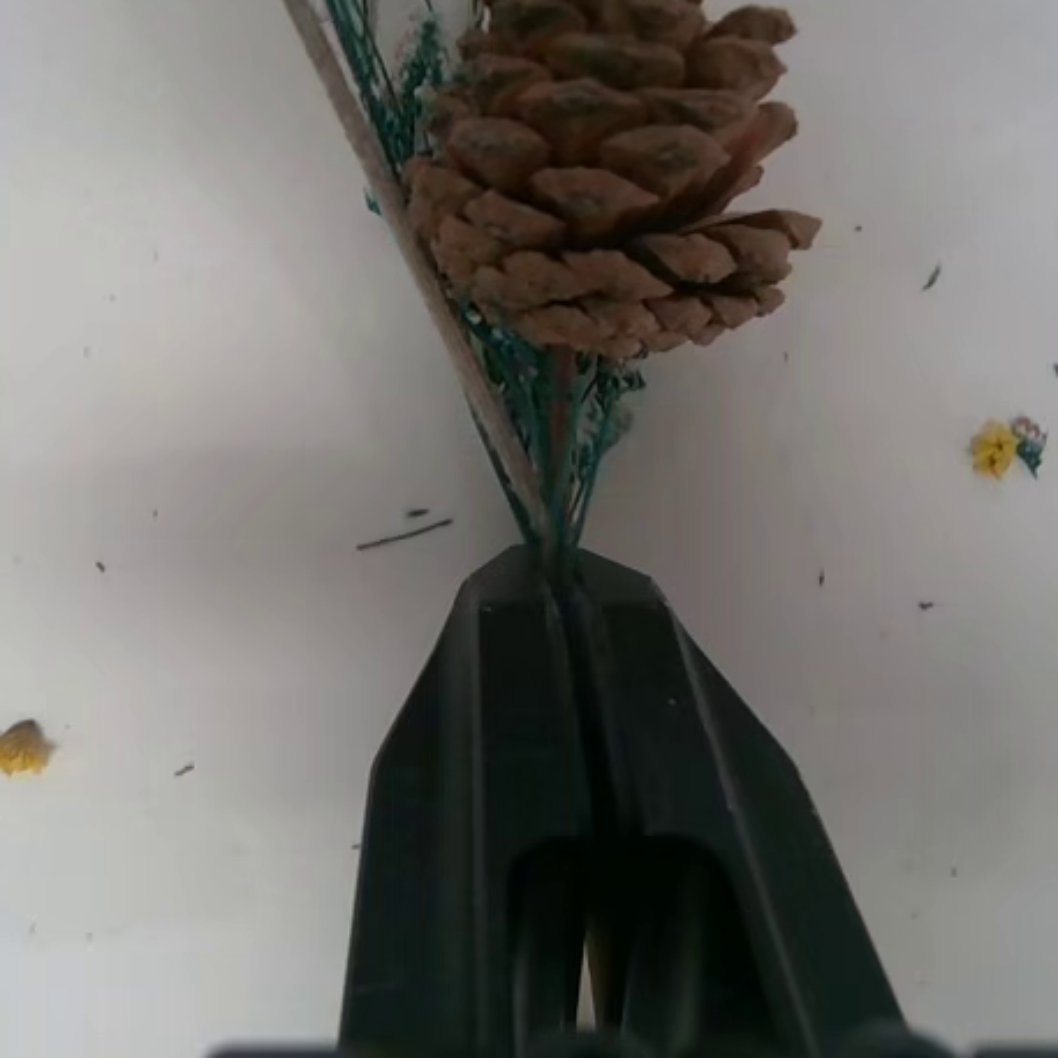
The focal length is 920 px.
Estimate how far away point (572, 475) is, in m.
0.10
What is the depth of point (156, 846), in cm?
11.2
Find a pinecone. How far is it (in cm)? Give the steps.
Location: (600, 126)
Edge pixels: (434, 152), (769, 152)
Apparent size = 769 - 434 = 335 px
True size ≈ 3.2 cm
Depth = focal length × true size / apparent size = 920 × 3.2 / 335 = 8.8 cm
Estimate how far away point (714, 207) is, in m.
0.09
